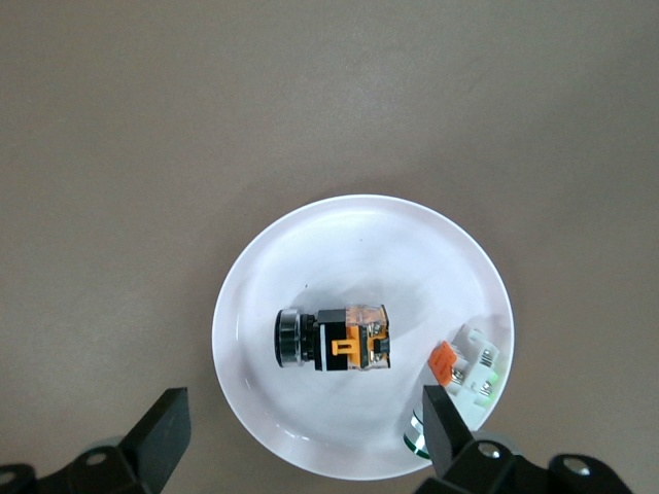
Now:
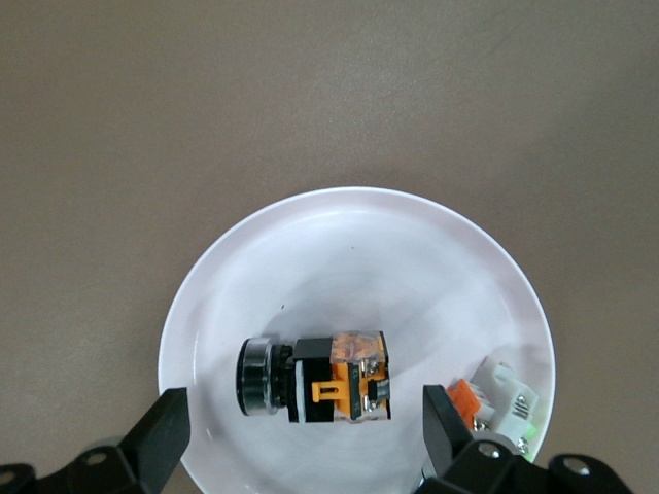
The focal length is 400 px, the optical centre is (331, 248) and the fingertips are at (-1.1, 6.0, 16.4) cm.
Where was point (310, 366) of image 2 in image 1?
[331, 328]
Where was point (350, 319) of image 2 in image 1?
[359, 295]
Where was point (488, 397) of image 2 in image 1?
[463, 353]
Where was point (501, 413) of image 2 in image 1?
[472, 363]
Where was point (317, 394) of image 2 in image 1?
[336, 349]
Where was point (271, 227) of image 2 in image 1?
[296, 226]
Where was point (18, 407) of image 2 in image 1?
[95, 364]
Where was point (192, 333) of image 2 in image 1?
[236, 307]
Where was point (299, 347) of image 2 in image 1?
[320, 316]
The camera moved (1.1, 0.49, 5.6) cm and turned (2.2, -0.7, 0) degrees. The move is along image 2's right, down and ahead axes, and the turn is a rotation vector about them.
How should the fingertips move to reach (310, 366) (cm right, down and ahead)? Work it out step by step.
In image 1: (331, 328)
Lens distortion: small
Without the rotation = (331, 328) rotated by (-2.2, 0.7, 0) degrees = (336, 344)
Shift in x = 336 - 310 = 26 px
Pixels from centre = 336 - 331 = 5 px
Depth = (focal length · move right - pixels from centre · move ahead) / shift = (400 · 1.1 - 5 · 5.6) / 26 = (440 - 28) / 26 = 412 / 26 = 15.8 cm
Right of the camera = (x - centre x) · depth / focal length = (310 - 331) · 15.8 / 400 = -0.8 cm
Down from the camera = (y - centre y) · depth / focal length = (366 - 248) · 15.8 / 400 = 4.7 cm
From the fingertips = (right, down, depth) - fingertips = (-0.8, 4.7, 15.8) - (-1.1, 6.0, 16.4) = (0.3, -1.3, -0.6) cm
Would the fingertips close on that exact spot? maybe
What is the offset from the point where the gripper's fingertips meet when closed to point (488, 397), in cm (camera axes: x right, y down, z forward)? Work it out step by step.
In image 1: (463, 353)
Lens distortion: small
Without the rotation = (463, 353) rotated by (-2.2, 0.7, 0) degrees = (470, 370)
Shift in y = 370 - 397 = -27 px
Pixels from centre = 370 - 248 = 122 px
Depth = (focal length · move down - pixels from centre · move ahead) / shift = (400 · 0.49 - 122 · 5.6) / (-27) = (196 - 683.2) / (-27) = -487.2 / (-27) = 18.0 cm
Right of the camera = (x - centre x) · depth / focal length = (488 - 331) · 18.0 / 400 = 7.1 cm
Down from the camera = (y - centre y) · depth / focal length = (397 - 248) · 18.0 / 400 = 6.7 cm
From the fingertips = (right, down, depth) - fingertips = (7.1, 6.7, 18.0) - (-1.1, 6.0, 16.4) = (8.2, 0.7, 1.6) cm
Would the fingertips close on that exact spot? no
